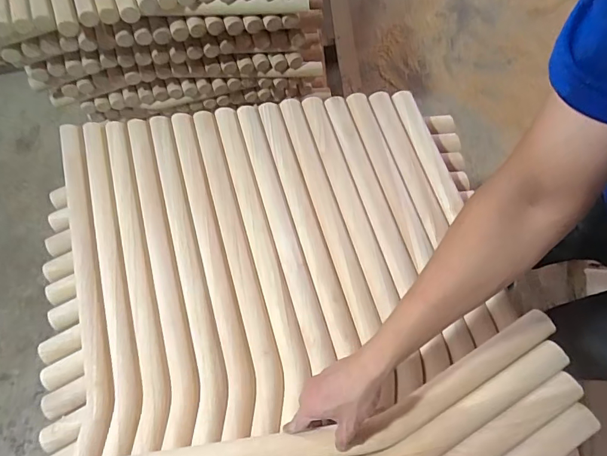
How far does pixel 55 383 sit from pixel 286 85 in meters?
0.934

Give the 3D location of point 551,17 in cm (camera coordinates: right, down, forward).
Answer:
(89.8, -75.9, 146.3)

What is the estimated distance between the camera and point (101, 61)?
1090 mm

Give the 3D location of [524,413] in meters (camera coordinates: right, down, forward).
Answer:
(0.286, 0.239, 0.516)

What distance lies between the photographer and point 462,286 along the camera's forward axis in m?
0.396

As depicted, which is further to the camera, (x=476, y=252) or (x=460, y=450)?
(x=460, y=450)

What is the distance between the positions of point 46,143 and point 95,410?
173.6 cm

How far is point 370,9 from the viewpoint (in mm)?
1629

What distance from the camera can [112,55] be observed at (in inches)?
41.94

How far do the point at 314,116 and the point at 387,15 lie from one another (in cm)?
117.3

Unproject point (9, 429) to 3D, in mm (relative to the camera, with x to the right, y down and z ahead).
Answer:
(-914, 630, 1314)

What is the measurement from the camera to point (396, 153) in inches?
27.33

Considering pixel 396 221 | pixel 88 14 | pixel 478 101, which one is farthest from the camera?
pixel 478 101

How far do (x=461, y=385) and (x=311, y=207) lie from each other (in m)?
0.343

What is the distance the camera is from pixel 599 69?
0.856 ft

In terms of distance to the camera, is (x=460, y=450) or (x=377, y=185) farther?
(x=377, y=185)

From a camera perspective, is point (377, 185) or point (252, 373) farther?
point (377, 185)

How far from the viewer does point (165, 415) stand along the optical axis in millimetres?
614

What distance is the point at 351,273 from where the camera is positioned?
2.121 ft

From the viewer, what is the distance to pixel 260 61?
1128 millimetres

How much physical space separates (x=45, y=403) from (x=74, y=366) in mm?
62

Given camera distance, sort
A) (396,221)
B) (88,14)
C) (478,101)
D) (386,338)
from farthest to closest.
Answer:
(478,101)
(88,14)
(396,221)
(386,338)

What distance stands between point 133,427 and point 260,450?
194mm
